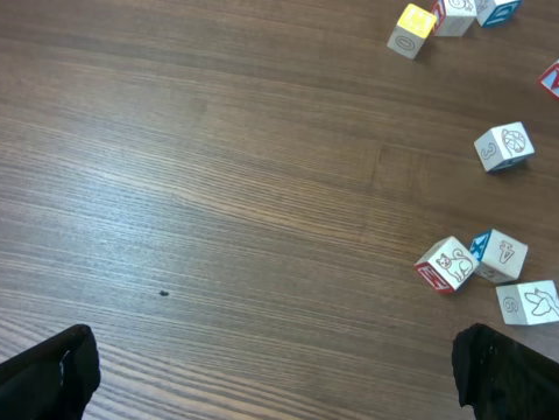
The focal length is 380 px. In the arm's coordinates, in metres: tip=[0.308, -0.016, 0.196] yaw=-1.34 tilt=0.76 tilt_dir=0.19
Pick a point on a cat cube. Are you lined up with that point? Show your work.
Cat cube: pixel (417, 21)
Going straight down, the gripper lands at: (268, 333)
Gap right in the image ≈ 0.130 m
Gap up in the image ≈ 0.275 m
Image right, in the arm's axes = (cos(yaw), sin(yaw)) = (cos(-1.34), sin(-1.34)) = (0.229, -0.973)
Image up, in the arm's axes = (-sin(yaw), cos(yaw)) = (0.973, 0.229)
Move = gap right × image right + gap up × image up = 0.130 × (0.229, -0.973) + 0.275 × (0.973, 0.229) = (0.297, -0.064) m
New position = tip + move = (0.308, -0.016) + (0.297, -0.064) = (0.605, -0.080) m
Distance to move = √(0.297² + (-0.064)²) = 0.304 m
Lined up (within 0.02 m)? 0.304 ≥ 0.02, so no
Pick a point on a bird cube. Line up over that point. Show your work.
Bird cube: pixel (529, 299)
Going straight down, the gripper lands at: (268, 333)
Gap right in the image ≈ 0.195 m
Gap up in the image ≈ 0.027 m
Image right, in the arm's axes = (cos(yaw), sin(yaw)) = (cos(-1.34), sin(-1.34)) = (0.229, -0.973)
Image up, in the arm's axes = (-sin(yaw), cos(yaw)) = (0.973, 0.229)
Move = gap right × image right + gap up × image up = 0.195 × (0.229, -0.973) + 0.027 × (0.973, 0.229) = (0.071, -0.184) m
New position = tip + move = (0.308, -0.016) + (0.071, -0.184) = (0.379, -0.200) m
Distance to move = √(0.071² + (-0.184)²) = 0.197 m
Lined up before moving (within 0.02 m)? 0.197 ≥ 0.02, so no
